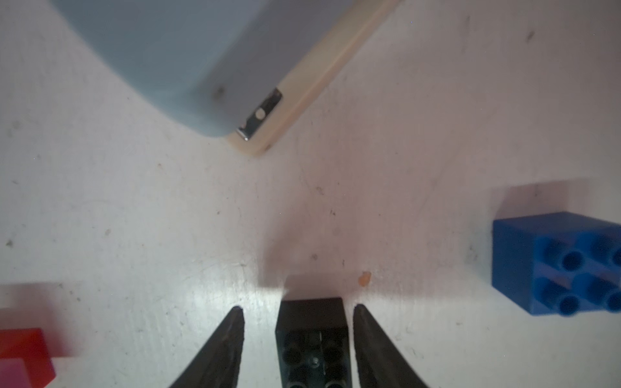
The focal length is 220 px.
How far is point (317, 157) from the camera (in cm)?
10.2
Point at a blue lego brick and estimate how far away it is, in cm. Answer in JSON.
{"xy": [554, 265], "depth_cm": 8.5}
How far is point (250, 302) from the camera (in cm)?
11.7
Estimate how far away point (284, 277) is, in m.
0.114
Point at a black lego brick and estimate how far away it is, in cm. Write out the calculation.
Pixel: (312, 332)
Opposite edges: (276, 346), (349, 341)
Apparent size = √((349 − 276)² + (346 − 341)²) = 73 px
True size ≈ 3.3 cm
Distance from the camera = focal length × true size / apparent size = 220 × 3.3 / 73 = 9.9 cm
